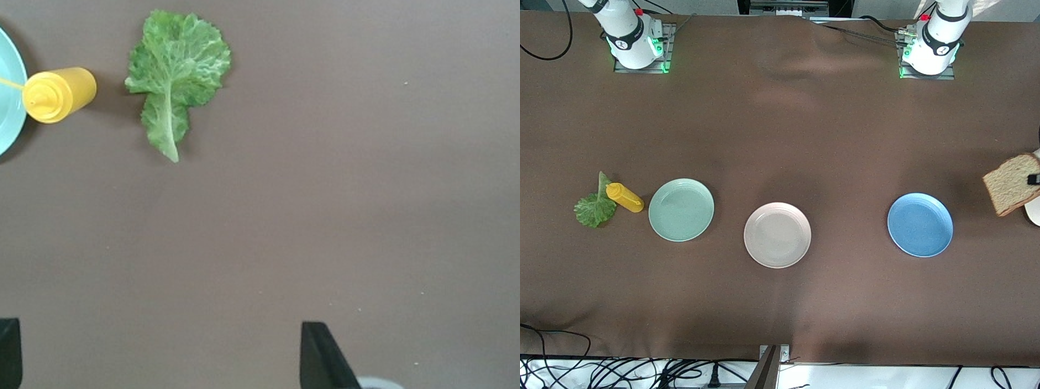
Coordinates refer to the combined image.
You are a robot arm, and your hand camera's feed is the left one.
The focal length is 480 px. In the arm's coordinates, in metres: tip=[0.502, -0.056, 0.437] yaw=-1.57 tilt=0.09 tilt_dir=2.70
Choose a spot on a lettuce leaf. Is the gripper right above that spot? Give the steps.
Lettuce leaf: pixel (175, 73)
Spot straight below the gripper: (197, 138)
Error right in the image ~ -0.024 m
Error up in the image ~ 0.081 m
Image right, in the arm's axes = (cos(yaw), sin(yaw)) = (cos(-1.57), sin(-1.57)) = (0.001, -1.000)
Image up, in the arm's axes = (-sin(yaw), cos(yaw)) = (1.000, 0.001)
Move = error right * image right + error up * image up = -0.024 * (0.001, -1.000) + 0.081 * (1.000, 0.001) = (0.081, 0.024) m
New position = tip + move = (0.502, -0.056) + (0.081, 0.024) = (0.583, -0.032) m
Distance to move = sqrt(0.081**2 + 0.024**2) = 0.084 m
Lined up (within 0.02 m)? 0.084 >= 0.02, so no
